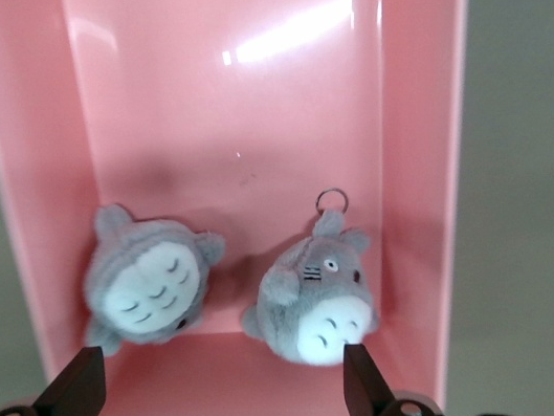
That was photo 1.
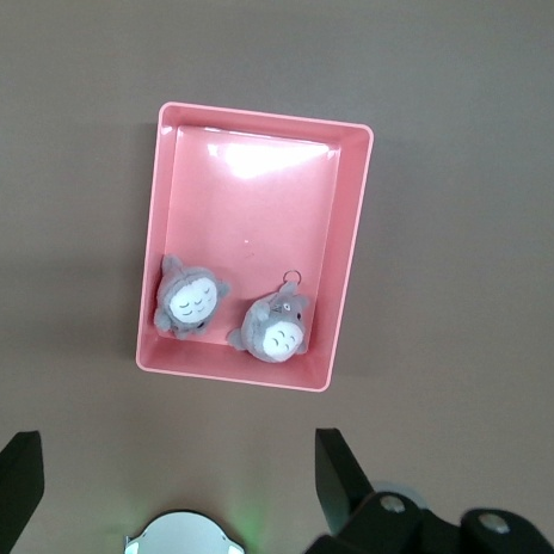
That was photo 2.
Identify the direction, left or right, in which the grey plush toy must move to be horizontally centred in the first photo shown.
Right
